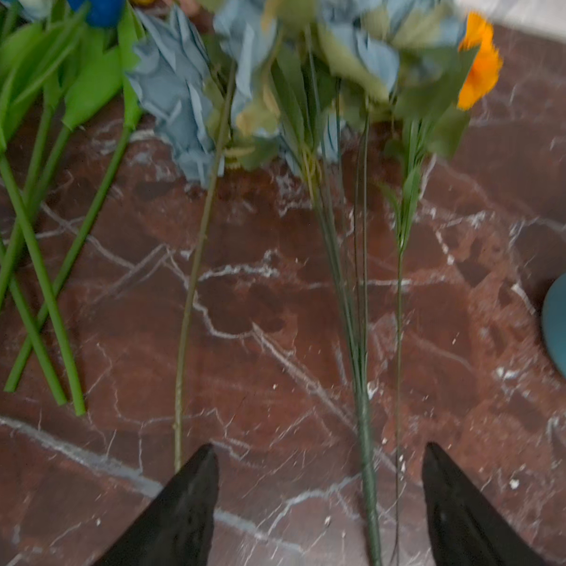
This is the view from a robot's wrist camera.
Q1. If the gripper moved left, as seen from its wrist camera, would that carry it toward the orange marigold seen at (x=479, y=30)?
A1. no

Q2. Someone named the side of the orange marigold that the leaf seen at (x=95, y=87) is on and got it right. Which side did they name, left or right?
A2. left

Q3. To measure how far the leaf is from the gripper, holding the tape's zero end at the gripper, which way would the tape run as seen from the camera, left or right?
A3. left

